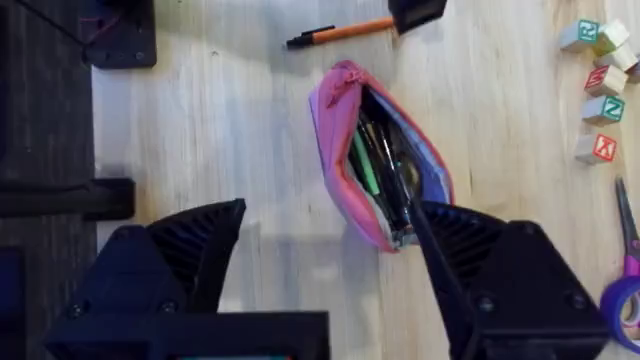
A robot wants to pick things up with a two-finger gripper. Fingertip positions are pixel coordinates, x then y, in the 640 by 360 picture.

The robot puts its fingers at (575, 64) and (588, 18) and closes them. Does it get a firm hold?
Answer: Yes

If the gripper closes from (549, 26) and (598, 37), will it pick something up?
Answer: No

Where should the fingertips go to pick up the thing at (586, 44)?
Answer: [[558, 18], [585, 61]]

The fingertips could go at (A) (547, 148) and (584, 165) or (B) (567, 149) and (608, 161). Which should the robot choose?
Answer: B

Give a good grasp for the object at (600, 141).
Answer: [[567, 130], [607, 173]]

